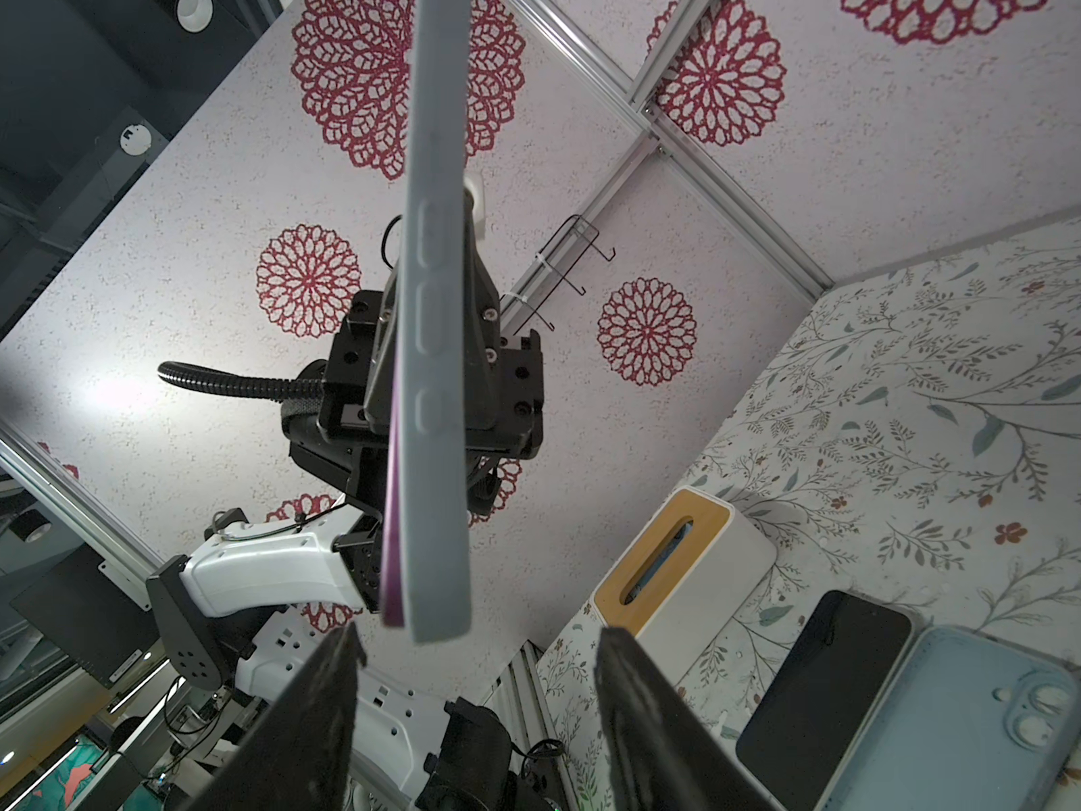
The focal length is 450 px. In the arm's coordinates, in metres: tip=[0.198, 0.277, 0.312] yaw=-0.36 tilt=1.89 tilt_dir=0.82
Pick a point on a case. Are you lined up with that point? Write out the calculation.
Case: at (438, 603)
Going straight down, the gripper lands: below the image
Offset right in the image ≈ 0.012 m
Offset up in the image ≈ -0.030 m, ignoring height (the point only appears above the landing spot because of the viewpoint)
Image right, in the arm's axes = (cos(yaw), sin(yaw)) = (cos(-0.36), sin(-0.36)) = (0.936, -0.352)
Image up, in the arm's axes = (-sin(yaw), cos(yaw)) = (0.352, 0.936)
Move = offset right × image right + offset up × image up = 0.012 × (0.936, -0.352) + (-0.030) × (0.352, 0.936) = (0.001, -0.032) m
Target = tip + move = (0.198, 0.277) + (0.001, -0.032) = (0.199, 0.245) m
Length of the move = √(0.001² + (-0.032)²) = 0.032 m
Lined up (within 0.02 m)? 0.032 ≥ 0.02, so no
